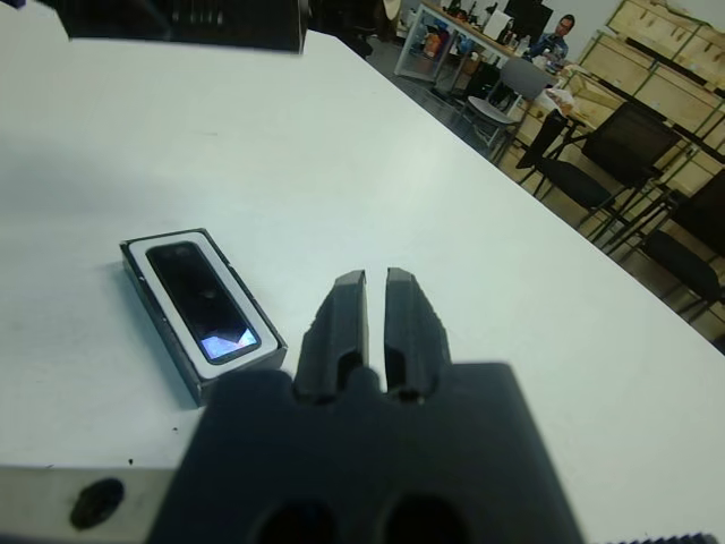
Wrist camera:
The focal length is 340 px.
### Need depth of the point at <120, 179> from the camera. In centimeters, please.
The point at <120, 179> appears at a camera distance of 24.9 centimeters.

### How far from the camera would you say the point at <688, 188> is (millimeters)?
Along the camera's viewing axis, the point at <688, 188> is 1901 millimeters out.

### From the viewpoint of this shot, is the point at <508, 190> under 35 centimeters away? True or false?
False

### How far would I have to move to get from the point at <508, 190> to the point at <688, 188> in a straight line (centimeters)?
The real-world distance between the point at <508, 190> and the point at <688, 188> is approximately 214.4 centimeters.

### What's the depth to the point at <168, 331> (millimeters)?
The point at <168, 331> sits 170 millimeters from the camera.

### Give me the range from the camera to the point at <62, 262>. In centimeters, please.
The point at <62, 262> sits 19.1 centimeters from the camera.

